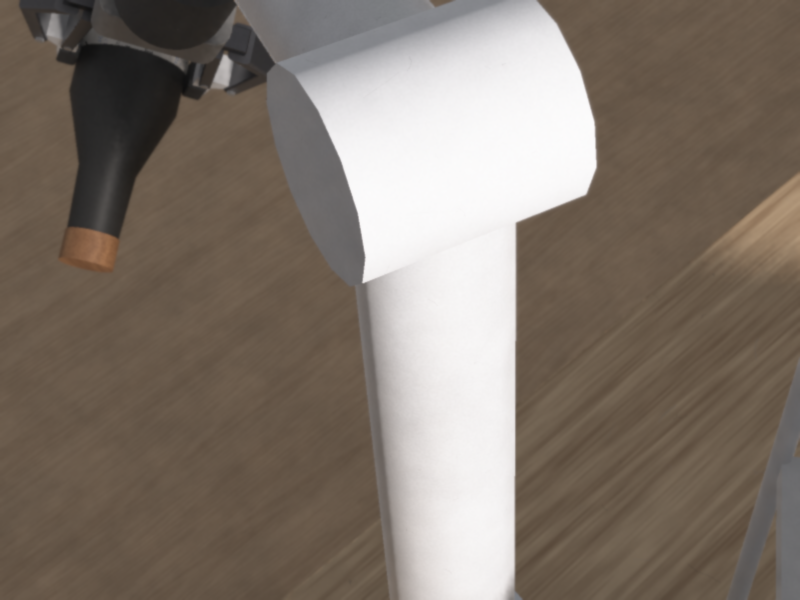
(1) Please tell me the depth of the bottle located at 114,139 as seen from the camera. Use cm. Use a full sentence.
Solution: From the viewpoint of this photo, the bottle located at 114,139 is 81.0 cm away.
(2) Distance from camera: which is greater, the spot at 637,215 or the spot at 115,75? Use a full sentence.
Solution: Of the spot at 637,215 and the spot at 115,75, the more distant from the viewpoint is the spot at 637,215.
(3) Under 200 cm from the camera, the spot at 90,246?
Solution: yes
(4) In this image, is the spot at 129,316 over 75 cm away from the camera?
Solution: yes
